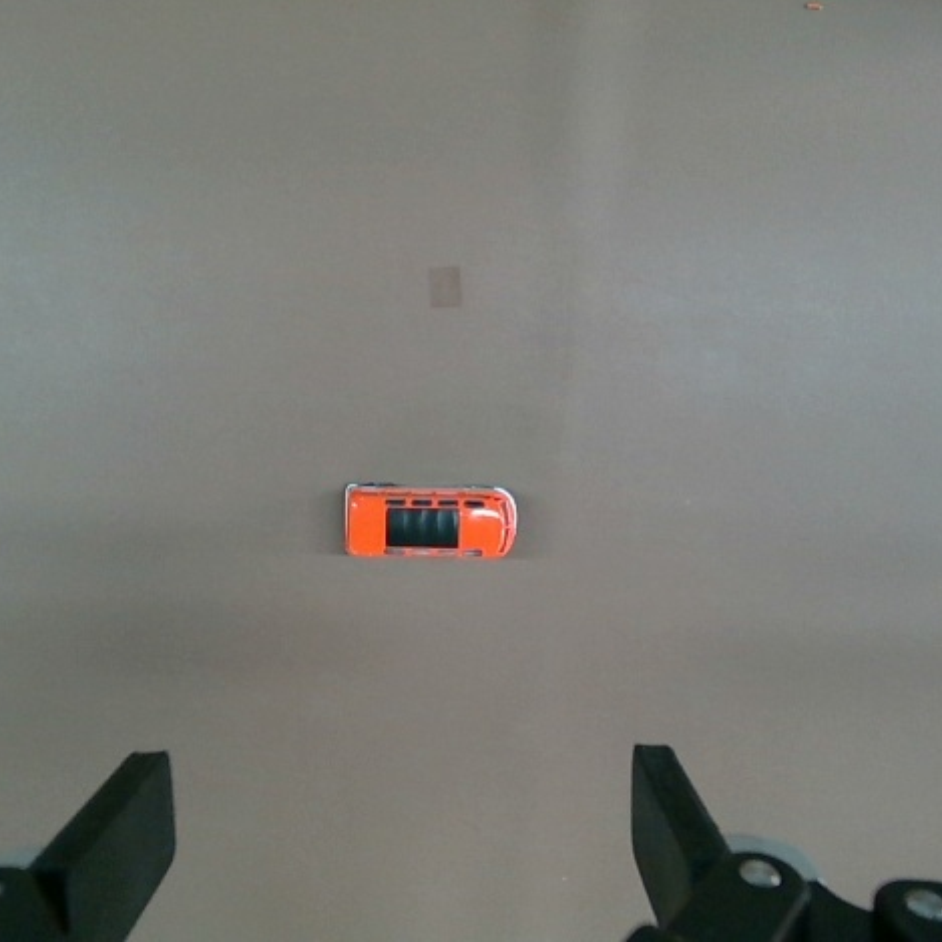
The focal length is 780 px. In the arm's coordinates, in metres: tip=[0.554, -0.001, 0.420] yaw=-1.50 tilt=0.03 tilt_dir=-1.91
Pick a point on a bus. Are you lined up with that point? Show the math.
Bus: at (430, 521)
Going straight down, the gripper lands at: (429, 505)
Error right in the picture ≈ 0.000 m
Error up in the picture ≈ -0.011 m
Picture right, in the arm's axes = (cos(yaw), sin(yaw)) = (cos(-1.50), sin(-1.50)) = (0.071, -0.997)
Picture up, in the arm's axes = (-sin(yaw), cos(yaw)) = (0.997, 0.071)
Move = error right × picture right + error up × picture up = 0.000 × (0.071, -0.997) + (-0.011) × (0.997, 0.071) = (-0.011, -0.001) m
Target = tip + move = (0.554, -0.001) + (-0.011, -0.001) = (0.543, -0.002) m
Length of the move = √((-0.011)² + (-0.001)²) = 0.011 m
Lined up (within 0.02 m)? 0.011 < 0.02, so yes
